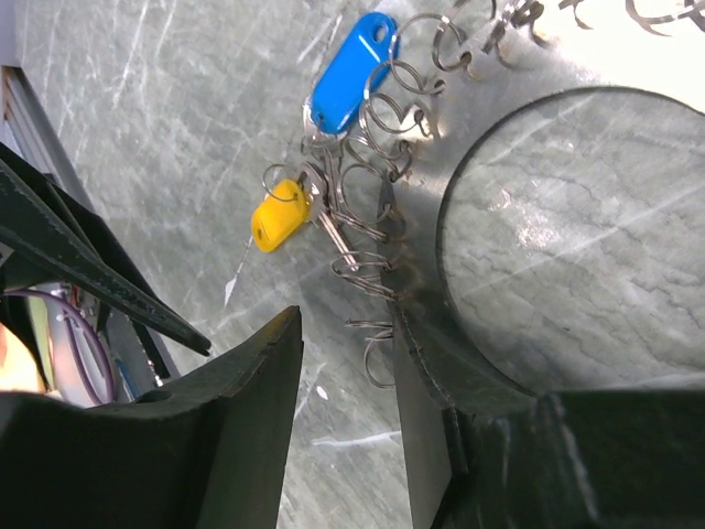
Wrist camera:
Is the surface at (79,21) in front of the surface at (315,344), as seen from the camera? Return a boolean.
false

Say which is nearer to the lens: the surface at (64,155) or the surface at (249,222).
the surface at (249,222)

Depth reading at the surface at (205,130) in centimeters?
approx. 24.6 centimeters

